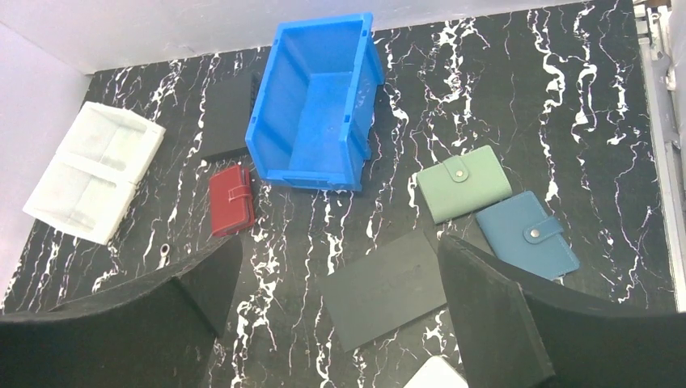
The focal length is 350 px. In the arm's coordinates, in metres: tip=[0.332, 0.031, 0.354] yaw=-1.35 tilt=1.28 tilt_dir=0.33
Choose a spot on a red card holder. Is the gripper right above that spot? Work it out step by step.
Red card holder: at (232, 216)
Where the gripper would land: (424, 306)
Gap right in the picture ~ -0.286 m
Gap up in the picture ~ 0.148 m
Picture right, in the arm's axes = (cos(yaw), sin(yaw)) = (cos(-1.35), sin(-1.35)) = (0.219, -0.976)
Picture up, in the arm's axes = (-sin(yaw), cos(yaw)) = (0.976, 0.219)
Move = gap right * picture right + gap up * picture up = -0.286 * (0.219, -0.976) + 0.148 * (0.976, 0.219) = (0.082, 0.312) m
New position = tip + move = (0.332, 0.031) + (0.082, 0.312) = (0.414, 0.343) m
Length of the move = sqrt(0.082**2 + 0.312**2) = 0.323 m
Lined up (within 0.02 m)? 0.323 >= 0.02, so no
